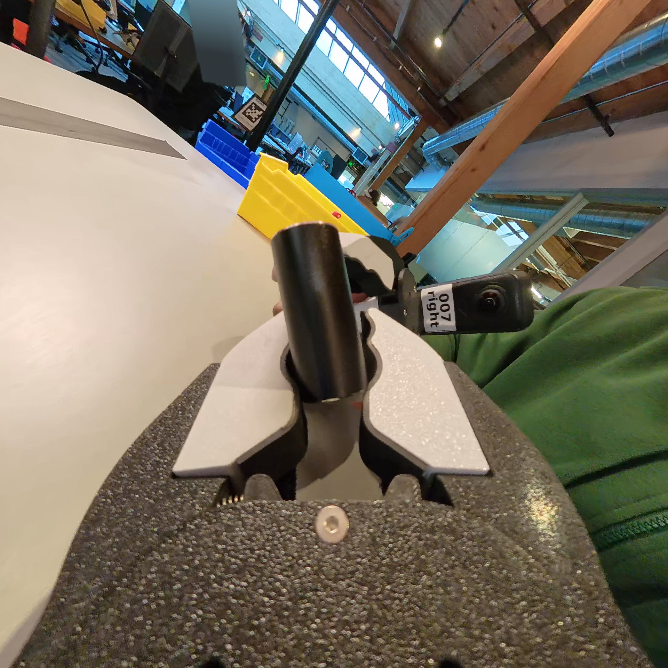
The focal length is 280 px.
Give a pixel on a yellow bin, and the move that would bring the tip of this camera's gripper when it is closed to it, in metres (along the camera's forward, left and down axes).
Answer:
(289, 202), offset (0.316, 0.073, -0.206)

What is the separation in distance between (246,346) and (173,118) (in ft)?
8.00

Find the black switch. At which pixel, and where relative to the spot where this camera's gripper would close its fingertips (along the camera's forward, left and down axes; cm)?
[318,311], offset (-6.5, 0.4, 0.4)

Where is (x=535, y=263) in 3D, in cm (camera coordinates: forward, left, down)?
(482.5, -347.7, -120.7)

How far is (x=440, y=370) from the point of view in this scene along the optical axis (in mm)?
90

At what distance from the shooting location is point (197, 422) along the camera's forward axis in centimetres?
7.2

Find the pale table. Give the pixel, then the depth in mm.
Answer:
(90, 253), 201 mm

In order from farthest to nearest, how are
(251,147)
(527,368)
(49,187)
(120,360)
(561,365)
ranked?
(251,147) > (527,368) > (561,365) > (49,187) > (120,360)

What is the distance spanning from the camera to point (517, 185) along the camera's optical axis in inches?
144.32

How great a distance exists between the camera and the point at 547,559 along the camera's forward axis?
0.05 metres

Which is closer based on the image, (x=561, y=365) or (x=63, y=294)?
(x=63, y=294)

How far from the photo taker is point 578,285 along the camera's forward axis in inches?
80.47

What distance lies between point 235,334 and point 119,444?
0.12m

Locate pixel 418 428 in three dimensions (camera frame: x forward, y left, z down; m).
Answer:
(0.071, -0.022, 0.024)

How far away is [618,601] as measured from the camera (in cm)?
18.5

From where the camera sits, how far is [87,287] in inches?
7.06

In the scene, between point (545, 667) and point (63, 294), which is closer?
point (545, 667)

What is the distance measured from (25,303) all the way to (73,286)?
29 mm

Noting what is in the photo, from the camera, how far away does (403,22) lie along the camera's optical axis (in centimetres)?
403.2

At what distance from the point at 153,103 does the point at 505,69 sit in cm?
433.4
